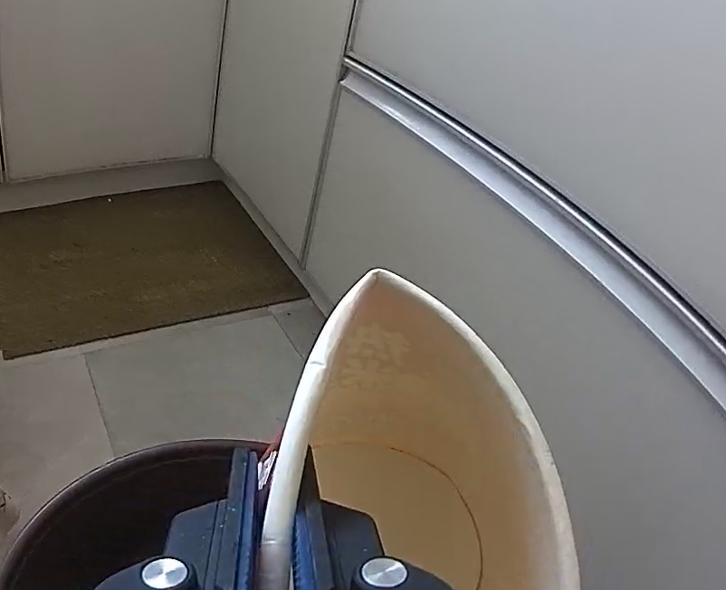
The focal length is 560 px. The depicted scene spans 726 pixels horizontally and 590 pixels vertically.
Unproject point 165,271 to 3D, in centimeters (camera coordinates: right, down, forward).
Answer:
(-32.3, -4.2, 87.6)

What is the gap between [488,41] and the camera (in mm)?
456

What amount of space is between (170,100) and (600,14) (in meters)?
0.79

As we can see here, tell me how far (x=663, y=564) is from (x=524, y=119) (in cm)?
38.6

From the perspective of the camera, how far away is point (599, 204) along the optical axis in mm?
402

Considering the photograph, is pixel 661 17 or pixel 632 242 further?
pixel 632 242

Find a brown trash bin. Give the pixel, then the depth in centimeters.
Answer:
[100, 500], 27.8 centimeters

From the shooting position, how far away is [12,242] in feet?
2.73

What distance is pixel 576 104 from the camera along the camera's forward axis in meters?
0.40

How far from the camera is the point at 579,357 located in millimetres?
439

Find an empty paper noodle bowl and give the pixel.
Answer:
(425,455)

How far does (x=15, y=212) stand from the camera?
89.6cm

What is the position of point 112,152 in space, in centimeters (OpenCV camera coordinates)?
(-45.1, -27.0, 92.9)

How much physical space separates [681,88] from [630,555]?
0.37 metres

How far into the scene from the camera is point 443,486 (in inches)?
6.64

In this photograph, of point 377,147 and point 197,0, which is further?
point 197,0

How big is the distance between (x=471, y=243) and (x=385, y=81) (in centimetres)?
20.5

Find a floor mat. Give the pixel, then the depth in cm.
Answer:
(100, 265), 84.7 cm

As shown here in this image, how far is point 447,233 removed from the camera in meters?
0.55

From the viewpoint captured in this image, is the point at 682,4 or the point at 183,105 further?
the point at 183,105
